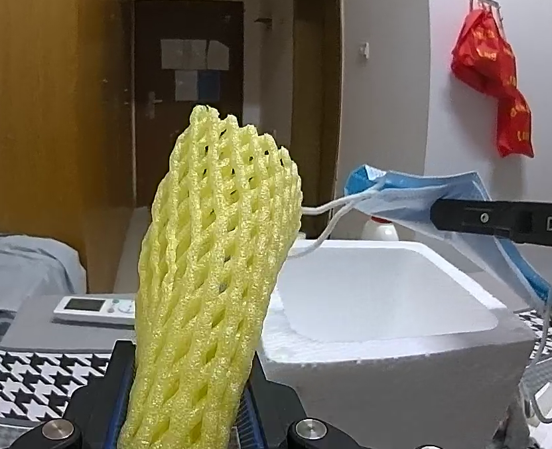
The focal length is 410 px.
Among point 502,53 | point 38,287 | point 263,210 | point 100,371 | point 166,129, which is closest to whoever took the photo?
point 263,210

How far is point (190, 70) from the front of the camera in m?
3.64

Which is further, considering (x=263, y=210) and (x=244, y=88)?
(x=244, y=88)

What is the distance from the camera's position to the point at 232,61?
3715 millimetres

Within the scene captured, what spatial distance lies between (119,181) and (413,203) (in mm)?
2612

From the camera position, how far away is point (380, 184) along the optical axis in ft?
0.68

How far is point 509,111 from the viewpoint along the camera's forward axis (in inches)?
58.08

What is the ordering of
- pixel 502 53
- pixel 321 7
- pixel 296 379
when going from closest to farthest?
1. pixel 296 379
2. pixel 502 53
3. pixel 321 7

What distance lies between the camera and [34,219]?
4.199 ft

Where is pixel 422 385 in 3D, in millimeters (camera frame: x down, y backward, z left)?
(82, -197, -82)

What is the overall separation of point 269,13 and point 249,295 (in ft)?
12.34

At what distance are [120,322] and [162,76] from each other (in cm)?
356.6

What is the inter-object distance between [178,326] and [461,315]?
0.817ft

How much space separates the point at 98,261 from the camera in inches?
66.12

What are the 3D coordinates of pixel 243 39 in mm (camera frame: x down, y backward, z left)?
(-1787, -3678, 239)

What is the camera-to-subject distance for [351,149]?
83.40 inches

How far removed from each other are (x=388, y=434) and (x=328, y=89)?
8.320 feet

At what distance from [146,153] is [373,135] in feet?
8.28

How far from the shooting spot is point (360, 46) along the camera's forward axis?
75.76 inches

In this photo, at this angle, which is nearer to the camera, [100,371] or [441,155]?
[100,371]

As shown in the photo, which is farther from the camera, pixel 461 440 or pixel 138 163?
pixel 138 163

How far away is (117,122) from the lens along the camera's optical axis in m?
2.48

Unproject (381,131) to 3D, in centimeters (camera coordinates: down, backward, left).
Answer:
(-42.2, -180.7, -49.8)
